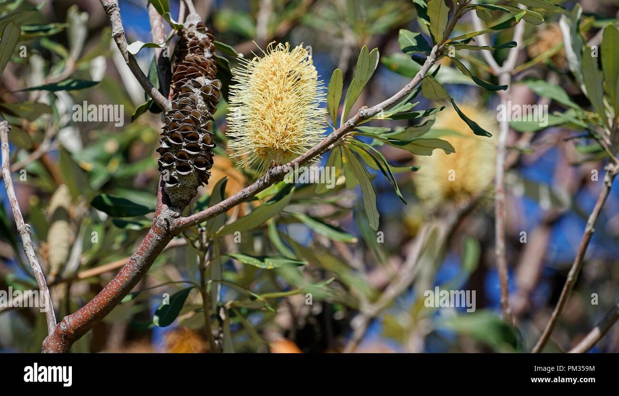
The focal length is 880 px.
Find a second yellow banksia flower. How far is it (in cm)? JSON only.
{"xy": [274, 107], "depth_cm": 60.6}
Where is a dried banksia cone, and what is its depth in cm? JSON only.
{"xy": [189, 115], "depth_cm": 59.0}
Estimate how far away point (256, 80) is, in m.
0.610
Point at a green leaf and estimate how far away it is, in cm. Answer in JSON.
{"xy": [573, 43], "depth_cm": 81.9}
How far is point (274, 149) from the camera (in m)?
0.605
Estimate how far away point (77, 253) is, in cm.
93.3
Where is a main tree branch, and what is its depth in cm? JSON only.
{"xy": [175, 226], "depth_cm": 57.7}
